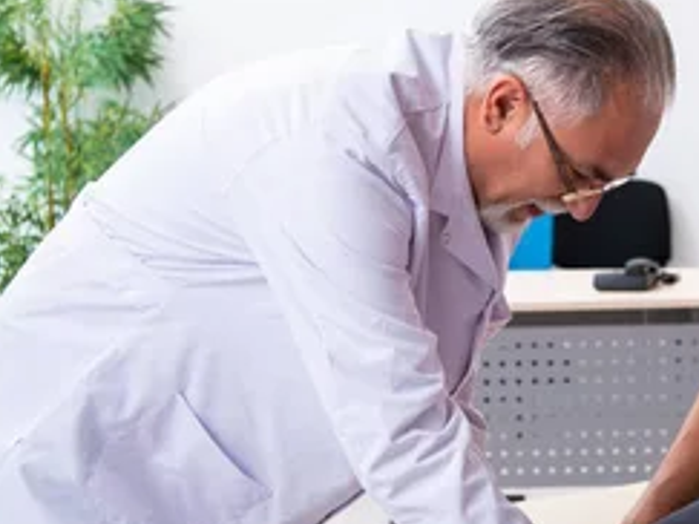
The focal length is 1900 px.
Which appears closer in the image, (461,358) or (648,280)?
(461,358)

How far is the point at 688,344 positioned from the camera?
3.67 meters

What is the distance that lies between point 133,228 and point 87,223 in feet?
0.26

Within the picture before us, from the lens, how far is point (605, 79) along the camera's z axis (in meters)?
1.50

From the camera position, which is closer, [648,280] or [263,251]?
[263,251]

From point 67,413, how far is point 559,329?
84.2 inches

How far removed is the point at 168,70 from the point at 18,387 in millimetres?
4033

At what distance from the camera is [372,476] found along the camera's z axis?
1461 mm

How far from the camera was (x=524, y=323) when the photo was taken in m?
3.73

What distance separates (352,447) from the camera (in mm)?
1474

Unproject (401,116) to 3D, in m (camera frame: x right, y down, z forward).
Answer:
(0.04, -0.12, 1.52)

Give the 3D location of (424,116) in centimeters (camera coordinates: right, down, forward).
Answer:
(6, -12, 156)

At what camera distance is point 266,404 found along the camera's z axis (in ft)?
5.29

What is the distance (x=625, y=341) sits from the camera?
12.1 feet

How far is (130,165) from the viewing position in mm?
1692

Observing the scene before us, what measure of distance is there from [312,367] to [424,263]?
151mm

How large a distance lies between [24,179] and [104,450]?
4.08 metres

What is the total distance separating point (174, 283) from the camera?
5.31 ft

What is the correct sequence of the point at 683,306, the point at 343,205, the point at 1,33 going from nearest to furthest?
the point at 343,205
the point at 683,306
the point at 1,33

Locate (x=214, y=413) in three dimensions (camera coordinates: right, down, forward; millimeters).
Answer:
(-114, 128, 1630)

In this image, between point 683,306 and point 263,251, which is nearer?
point 263,251

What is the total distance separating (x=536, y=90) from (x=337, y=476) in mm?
370

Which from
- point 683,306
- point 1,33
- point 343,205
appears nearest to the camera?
point 343,205
